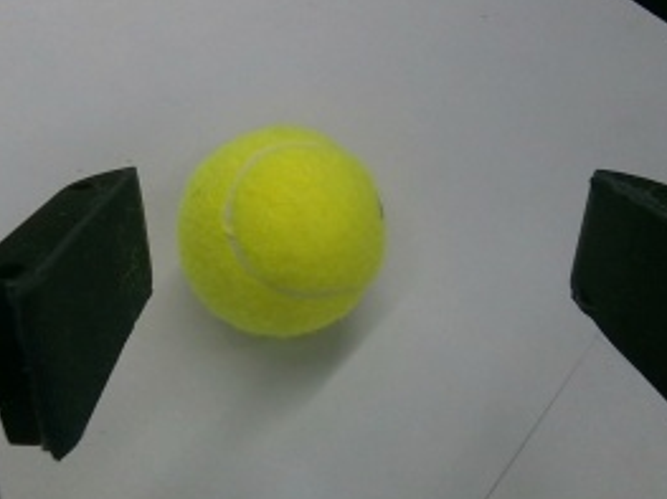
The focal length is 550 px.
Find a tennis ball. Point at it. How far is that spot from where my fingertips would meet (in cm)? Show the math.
Where the fingertips would meet: pixel (351, 224), depth ~ 10.8 cm
Tennis ball: pixel (280, 211), depth ~ 15.0 cm
Forward = object depth - fingertip depth = 15.0 - 10.8 = 4.2 cm
Right of the fingertips ~ -1.7 cm
Down from the fingertips ~ -0.5 cm
Straight-line distance = sqrt(forward**2 + right**2 + down**2) = sqrt(4.2**2 + (-1.7)**2 + (-0.5)**2) = 4.6 cm
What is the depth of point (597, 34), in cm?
33.9
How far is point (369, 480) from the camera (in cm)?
17.7
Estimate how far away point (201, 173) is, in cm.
16.5
